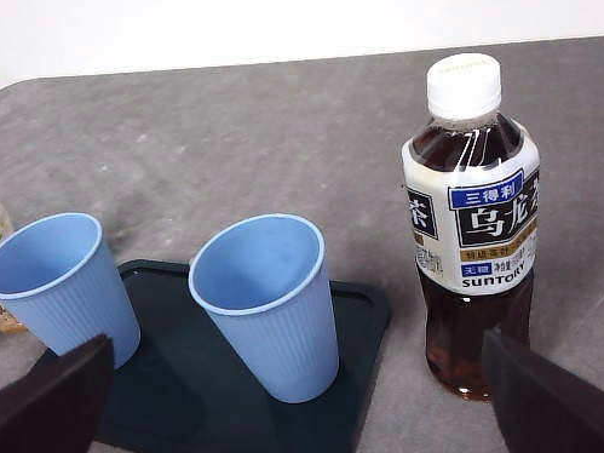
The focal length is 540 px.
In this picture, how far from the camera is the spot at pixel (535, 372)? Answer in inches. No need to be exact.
4 in

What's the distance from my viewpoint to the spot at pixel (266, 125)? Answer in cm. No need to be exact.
66 cm

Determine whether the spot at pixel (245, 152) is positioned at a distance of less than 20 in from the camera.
No

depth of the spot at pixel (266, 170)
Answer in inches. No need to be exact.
23 in

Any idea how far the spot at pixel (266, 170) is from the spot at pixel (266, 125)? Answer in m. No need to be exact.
0.09 m

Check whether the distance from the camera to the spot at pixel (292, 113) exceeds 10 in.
Yes

